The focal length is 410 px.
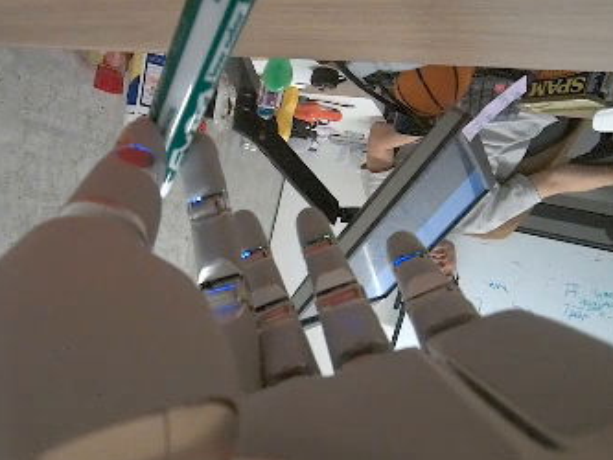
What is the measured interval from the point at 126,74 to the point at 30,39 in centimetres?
35.7

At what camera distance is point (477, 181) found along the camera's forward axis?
2.925ft

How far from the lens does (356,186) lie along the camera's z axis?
2.244 metres

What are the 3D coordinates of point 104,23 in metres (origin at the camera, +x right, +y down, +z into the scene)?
(-0.247, -0.233, 0.475)

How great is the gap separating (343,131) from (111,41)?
1453 mm

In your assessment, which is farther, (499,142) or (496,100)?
(499,142)

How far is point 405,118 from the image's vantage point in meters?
0.943

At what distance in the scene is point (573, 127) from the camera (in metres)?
1.618

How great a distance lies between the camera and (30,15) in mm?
486

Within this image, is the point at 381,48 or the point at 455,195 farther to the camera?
the point at 455,195

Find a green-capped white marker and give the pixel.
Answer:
[208, 28]

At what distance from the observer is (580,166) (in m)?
1.516

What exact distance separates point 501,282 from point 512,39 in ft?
5.263

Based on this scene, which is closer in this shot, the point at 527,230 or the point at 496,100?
the point at 496,100

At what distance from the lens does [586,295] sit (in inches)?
69.57

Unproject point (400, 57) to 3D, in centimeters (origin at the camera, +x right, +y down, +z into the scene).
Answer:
(8.2, -15.2, 45.7)

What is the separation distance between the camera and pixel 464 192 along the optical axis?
0.878 m

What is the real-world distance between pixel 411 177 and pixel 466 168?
0.649 feet
